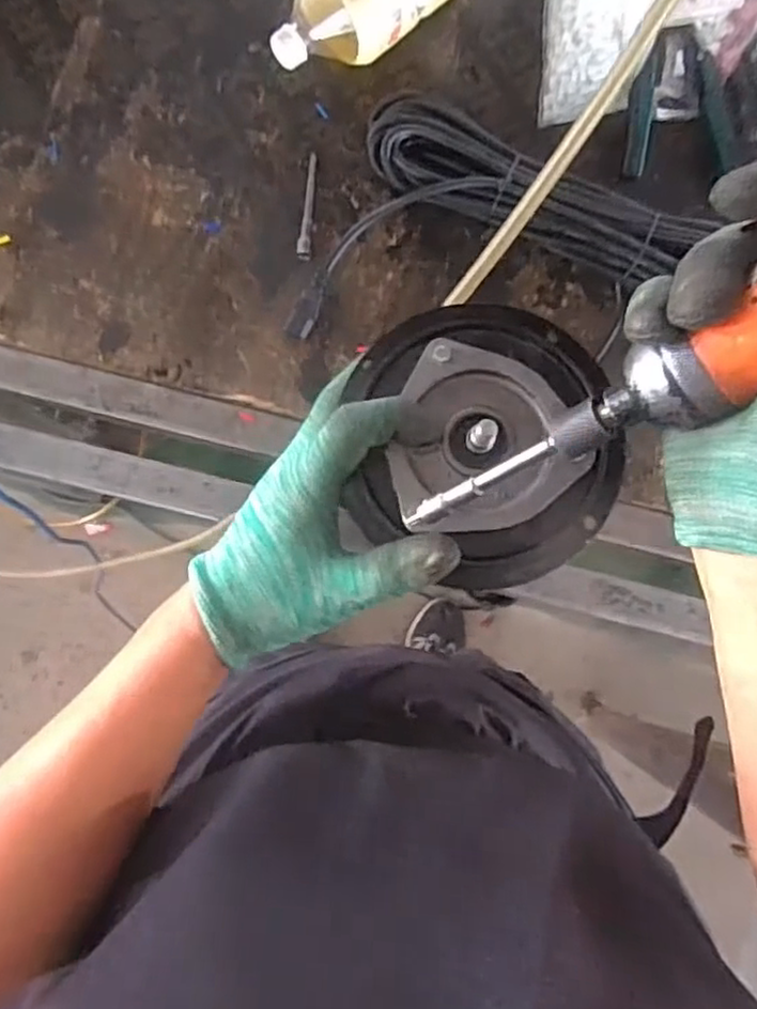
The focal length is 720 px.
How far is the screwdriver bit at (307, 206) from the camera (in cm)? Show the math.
Edge pixels: (312, 152), (302, 261)
True size: about 9.8 cm
Apparent size = sqrt((312 - 302)^2 + (261 - 152)^2) = 109 px
Depth = focal length * true size / apparent size = 720 * 9.8 / 109 = 64.7 cm
